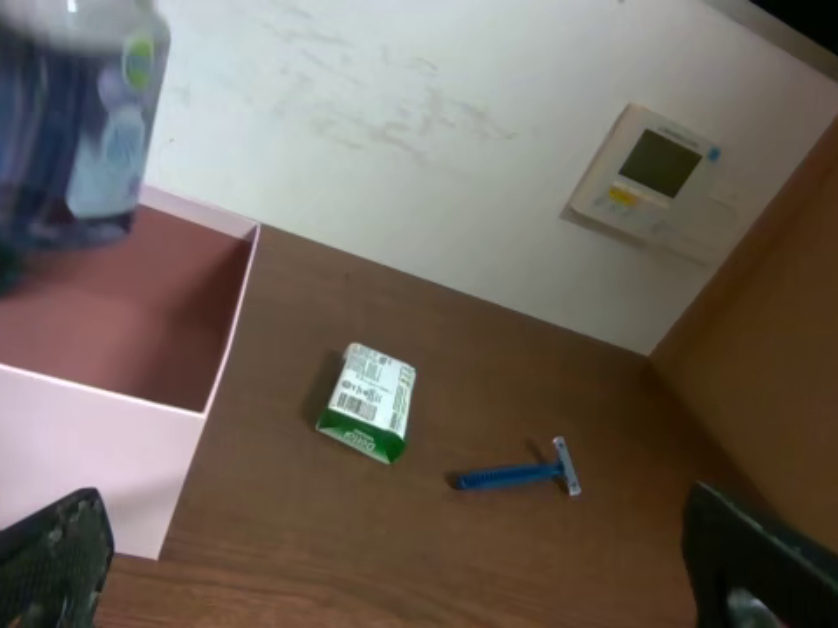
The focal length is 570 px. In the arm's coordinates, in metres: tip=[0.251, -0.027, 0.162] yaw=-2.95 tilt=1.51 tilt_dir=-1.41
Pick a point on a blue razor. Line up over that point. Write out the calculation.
Blue razor: pixel (508, 477)
Where the gripper would land: below the picture
Error right in the picture ≈ 0.169 m
Error up in the picture ≈ 0.234 m
Picture right, in the arm's axes = (cos(yaw), sin(yaw)) = (cos(-2.95), sin(-2.95)) = (-0.982, -0.190)
Picture up, in the arm's axes = (-sin(yaw), cos(yaw)) = (0.190, -0.982)
Move = error right × picture right + error up × picture up = 0.169 × (-0.982, -0.190) + 0.234 × (0.190, -0.982) = (-0.121, -0.262) m
Goal = tip + move = (0.251, -0.027) + (-0.121, -0.262) = (0.130, -0.289) m
Length of the move = √((-0.121)² + (-0.262)²) = 0.289 m
Lined up already (within 0.02 m)? 0.289 ≥ 0.02, so no
